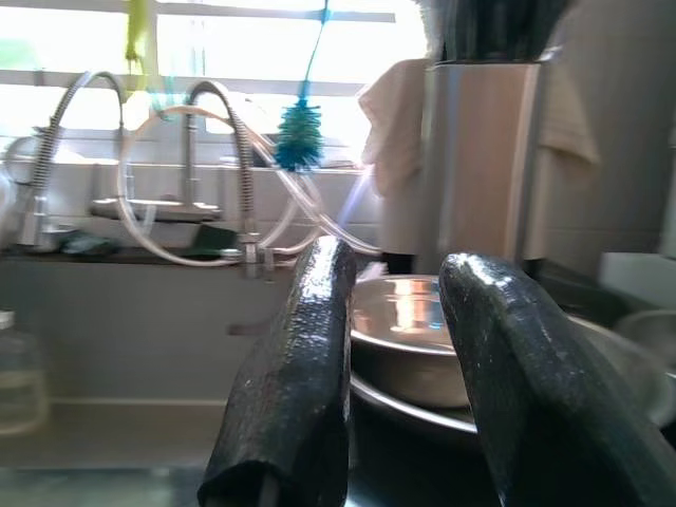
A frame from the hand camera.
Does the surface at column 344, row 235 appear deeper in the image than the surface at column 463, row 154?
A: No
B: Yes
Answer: B: Yes
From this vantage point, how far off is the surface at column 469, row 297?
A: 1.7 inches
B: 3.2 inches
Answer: B: 3.2 inches
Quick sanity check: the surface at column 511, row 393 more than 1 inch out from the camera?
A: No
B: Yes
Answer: B: Yes
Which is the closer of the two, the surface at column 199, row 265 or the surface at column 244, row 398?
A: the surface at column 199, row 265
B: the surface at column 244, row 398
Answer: B: the surface at column 244, row 398
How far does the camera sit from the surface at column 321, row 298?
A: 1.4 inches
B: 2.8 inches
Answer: B: 2.8 inches
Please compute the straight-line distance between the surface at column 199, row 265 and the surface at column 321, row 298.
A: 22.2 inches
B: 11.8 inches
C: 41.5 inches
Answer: A: 22.2 inches
